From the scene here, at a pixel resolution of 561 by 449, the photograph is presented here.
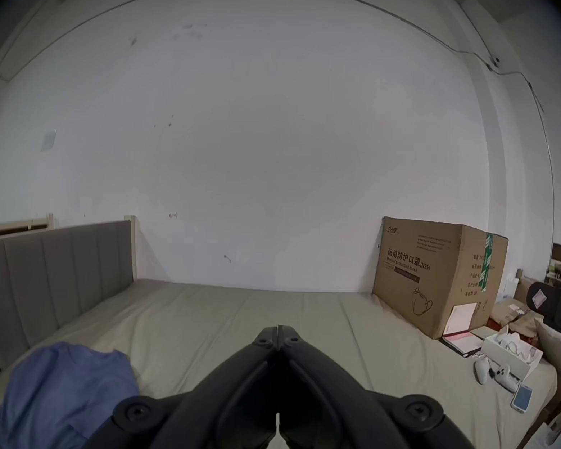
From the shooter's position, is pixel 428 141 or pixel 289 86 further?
pixel 428 141

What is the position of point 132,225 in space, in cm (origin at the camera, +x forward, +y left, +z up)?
(99.3, 85.6, 1.1)

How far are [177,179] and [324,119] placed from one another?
91.8 cm

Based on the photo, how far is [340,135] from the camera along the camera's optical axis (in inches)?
44.86

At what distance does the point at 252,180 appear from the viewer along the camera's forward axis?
3.594ft

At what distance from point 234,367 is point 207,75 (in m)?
1.46

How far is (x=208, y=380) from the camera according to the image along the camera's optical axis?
0.181 ft

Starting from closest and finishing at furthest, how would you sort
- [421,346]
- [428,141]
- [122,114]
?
[421,346] < [122,114] < [428,141]

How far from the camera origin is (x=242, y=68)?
1.05m

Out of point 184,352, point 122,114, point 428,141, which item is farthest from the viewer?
point 428,141

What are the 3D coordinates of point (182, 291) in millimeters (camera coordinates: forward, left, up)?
(948, 513, -341)

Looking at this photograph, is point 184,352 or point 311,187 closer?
point 184,352

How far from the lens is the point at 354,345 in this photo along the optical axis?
0.61 meters

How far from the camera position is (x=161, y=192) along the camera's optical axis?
103.6 cm

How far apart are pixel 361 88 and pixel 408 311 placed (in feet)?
4.55

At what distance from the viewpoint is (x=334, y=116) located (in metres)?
1.13

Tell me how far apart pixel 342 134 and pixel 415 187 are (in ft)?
2.04

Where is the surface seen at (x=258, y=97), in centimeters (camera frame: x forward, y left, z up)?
(107.3, 12.5, 75.6)

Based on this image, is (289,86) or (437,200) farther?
(437,200)

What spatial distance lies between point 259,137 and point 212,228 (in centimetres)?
57.2

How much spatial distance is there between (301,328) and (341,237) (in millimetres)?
622

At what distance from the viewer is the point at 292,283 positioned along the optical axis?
1.15 m

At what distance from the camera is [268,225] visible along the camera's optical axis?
1.12m
